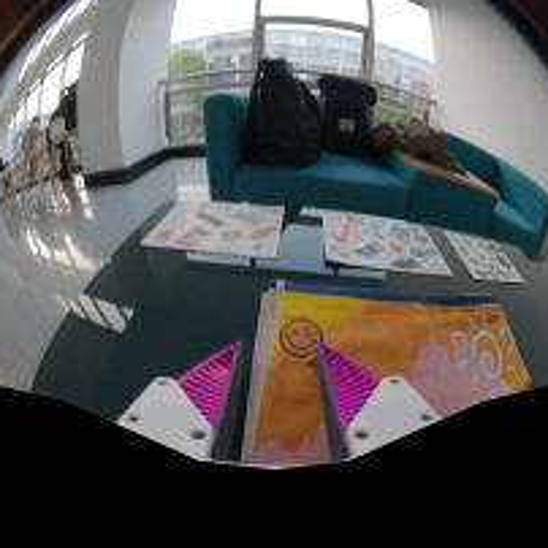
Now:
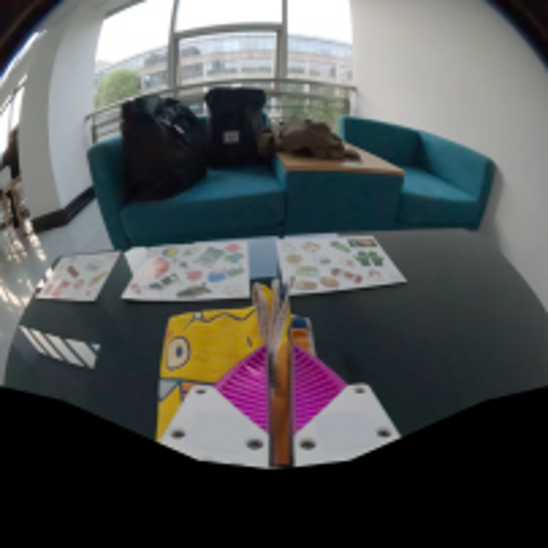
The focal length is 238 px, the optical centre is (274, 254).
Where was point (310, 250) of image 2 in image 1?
[470, 246]
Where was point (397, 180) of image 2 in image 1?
[493, 200]
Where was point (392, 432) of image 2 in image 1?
on the gripper
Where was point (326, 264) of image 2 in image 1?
[484, 259]
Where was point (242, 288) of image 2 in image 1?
[444, 268]
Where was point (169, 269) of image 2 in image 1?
[365, 238]
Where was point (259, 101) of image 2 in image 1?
[371, 98]
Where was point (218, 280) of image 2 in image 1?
[421, 257]
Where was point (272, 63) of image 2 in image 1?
[358, 63]
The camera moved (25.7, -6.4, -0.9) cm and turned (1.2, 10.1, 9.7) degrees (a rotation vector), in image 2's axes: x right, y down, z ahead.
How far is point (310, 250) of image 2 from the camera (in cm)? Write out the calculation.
In image 1: (470, 246)
Lens distortion: too large to triangulate
Depth: about 43.1 cm
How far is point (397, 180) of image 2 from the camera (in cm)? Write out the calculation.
In image 1: (493, 200)
Lens distortion: too large to triangulate
Depth: about 75.7 cm
